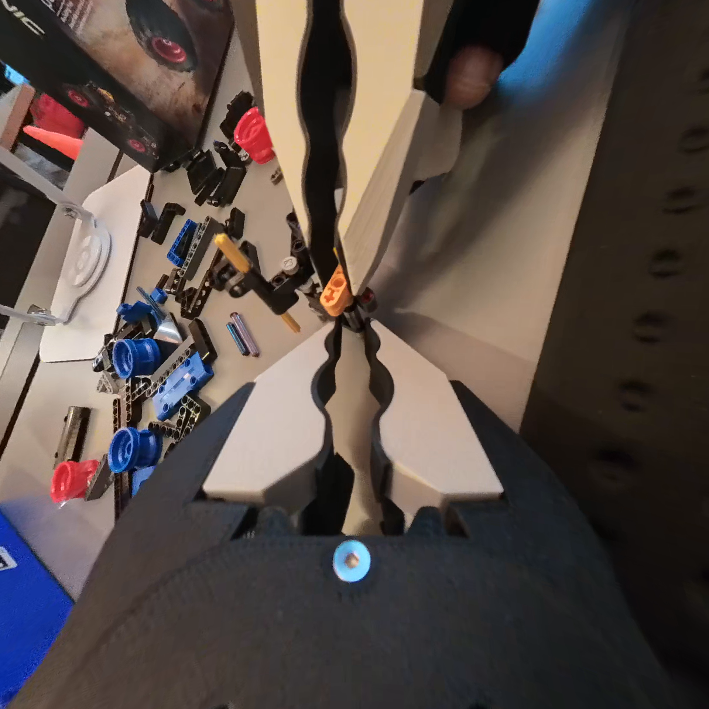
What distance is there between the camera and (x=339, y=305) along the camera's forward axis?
4.74 inches

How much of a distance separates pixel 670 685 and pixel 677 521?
0.059 m

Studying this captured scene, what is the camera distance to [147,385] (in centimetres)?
23.3

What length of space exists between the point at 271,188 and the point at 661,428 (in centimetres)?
25.3

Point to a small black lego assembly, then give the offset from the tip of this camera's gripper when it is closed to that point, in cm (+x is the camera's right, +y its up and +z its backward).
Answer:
(268, 291), offset (-3.7, 1.2, 2.3)

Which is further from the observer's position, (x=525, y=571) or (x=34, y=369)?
(x=34, y=369)

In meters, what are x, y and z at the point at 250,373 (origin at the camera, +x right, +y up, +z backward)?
(-0.068, -0.012, -0.195)

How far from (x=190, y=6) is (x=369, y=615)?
1.456 feet

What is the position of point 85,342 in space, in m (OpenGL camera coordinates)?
(-0.276, 0.012, -0.306)

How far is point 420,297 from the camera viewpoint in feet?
0.495

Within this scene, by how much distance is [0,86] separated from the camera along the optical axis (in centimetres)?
357.0

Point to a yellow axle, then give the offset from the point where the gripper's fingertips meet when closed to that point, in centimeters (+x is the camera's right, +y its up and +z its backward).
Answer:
(234,253), offset (-4.5, 2.3, 4.0)

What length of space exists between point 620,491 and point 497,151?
0.505ft

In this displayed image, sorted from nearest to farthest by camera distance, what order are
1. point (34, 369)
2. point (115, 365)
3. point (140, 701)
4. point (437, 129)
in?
point (140, 701)
point (437, 129)
point (115, 365)
point (34, 369)

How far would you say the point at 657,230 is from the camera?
96 millimetres

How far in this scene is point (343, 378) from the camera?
0.161 meters

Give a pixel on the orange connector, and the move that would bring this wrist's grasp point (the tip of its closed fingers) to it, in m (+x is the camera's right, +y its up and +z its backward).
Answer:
[336,292], offset (-0.007, 0.010, 0.029)

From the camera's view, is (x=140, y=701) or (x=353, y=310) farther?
(x=353, y=310)

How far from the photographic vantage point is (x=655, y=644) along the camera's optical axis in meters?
0.077

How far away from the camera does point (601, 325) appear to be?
0.098 metres
